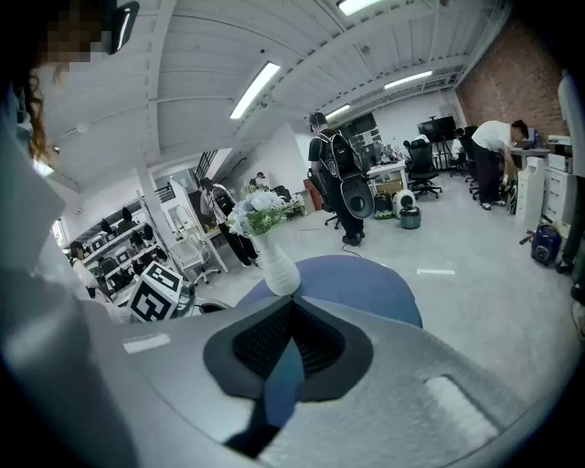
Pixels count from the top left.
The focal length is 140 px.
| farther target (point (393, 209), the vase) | point (393, 209) |
